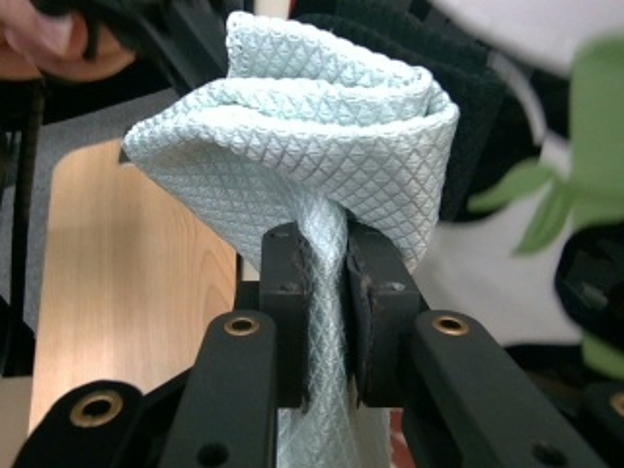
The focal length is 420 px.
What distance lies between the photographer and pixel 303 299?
75 millimetres

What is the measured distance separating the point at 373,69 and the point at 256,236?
48 millimetres

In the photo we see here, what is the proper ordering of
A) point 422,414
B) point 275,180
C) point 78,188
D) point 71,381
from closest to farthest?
point 422,414
point 275,180
point 71,381
point 78,188

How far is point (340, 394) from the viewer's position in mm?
81

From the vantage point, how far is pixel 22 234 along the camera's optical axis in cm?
31.5

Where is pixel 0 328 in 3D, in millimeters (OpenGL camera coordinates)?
(-276, -84, -355)

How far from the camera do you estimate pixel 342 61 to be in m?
0.085

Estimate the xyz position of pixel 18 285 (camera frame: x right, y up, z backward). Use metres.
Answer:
(-0.250, -0.044, -0.342)

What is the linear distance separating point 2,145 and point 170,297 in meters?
0.143

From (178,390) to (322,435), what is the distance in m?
0.029

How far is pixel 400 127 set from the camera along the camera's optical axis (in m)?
0.079

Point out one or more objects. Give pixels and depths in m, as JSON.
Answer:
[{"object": "cloth", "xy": [312, 166], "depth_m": 0.086}]

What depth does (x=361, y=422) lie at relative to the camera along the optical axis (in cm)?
8.4

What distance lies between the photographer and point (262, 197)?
0.323 feet

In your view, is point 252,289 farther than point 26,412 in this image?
No

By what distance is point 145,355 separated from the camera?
10.52 inches

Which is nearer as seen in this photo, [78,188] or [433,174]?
[433,174]
